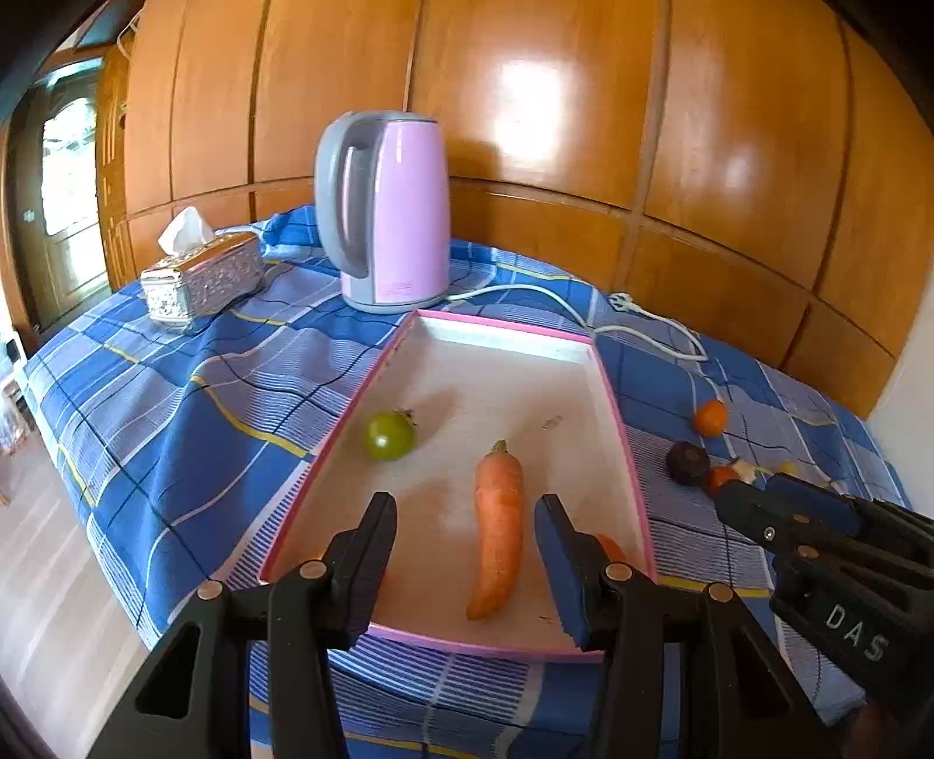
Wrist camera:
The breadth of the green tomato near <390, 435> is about 3 cm.
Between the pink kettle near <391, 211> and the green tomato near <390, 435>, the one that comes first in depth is the green tomato.
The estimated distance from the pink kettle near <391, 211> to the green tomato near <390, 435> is 26 cm.
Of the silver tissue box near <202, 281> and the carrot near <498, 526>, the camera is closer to the carrot.
